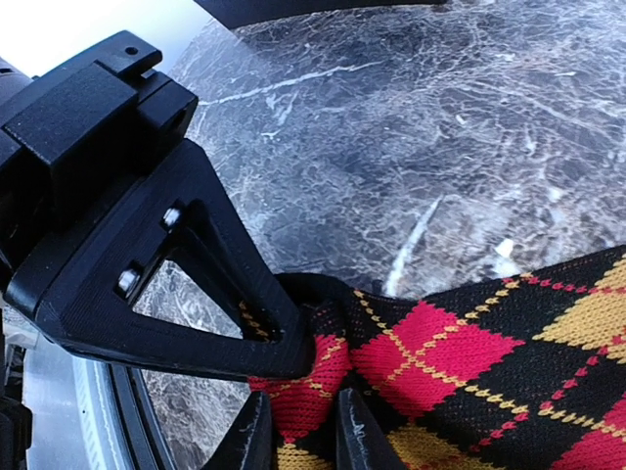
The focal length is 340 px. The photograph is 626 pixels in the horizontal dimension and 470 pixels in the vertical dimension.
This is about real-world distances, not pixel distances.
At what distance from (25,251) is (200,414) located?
0.409 feet

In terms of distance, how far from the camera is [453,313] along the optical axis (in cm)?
8.8

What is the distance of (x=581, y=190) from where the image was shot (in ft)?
0.261

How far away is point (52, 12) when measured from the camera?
41.5 cm

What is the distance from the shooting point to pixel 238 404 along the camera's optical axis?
13.4cm

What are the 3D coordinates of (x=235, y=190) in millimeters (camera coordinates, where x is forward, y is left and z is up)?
(203, 43, 28)

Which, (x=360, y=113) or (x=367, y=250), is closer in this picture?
(x=367, y=250)

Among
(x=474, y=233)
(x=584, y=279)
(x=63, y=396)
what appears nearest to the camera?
(x=584, y=279)

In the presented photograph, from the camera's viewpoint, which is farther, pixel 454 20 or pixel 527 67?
pixel 454 20

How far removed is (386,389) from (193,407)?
11.1cm

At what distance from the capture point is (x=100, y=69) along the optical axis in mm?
57

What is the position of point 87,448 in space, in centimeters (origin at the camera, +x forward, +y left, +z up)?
(20.9, 19.0, -18.7)

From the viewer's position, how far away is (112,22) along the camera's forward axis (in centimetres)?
49.7

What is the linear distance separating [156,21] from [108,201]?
691mm

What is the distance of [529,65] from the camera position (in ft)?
0.344

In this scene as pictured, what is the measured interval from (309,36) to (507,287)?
23.2 centimetres

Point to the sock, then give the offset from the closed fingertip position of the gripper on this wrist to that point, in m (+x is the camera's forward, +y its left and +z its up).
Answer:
[459,357], offset (-0.012, -0.042, 0.018)

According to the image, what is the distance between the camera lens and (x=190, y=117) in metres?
0.083
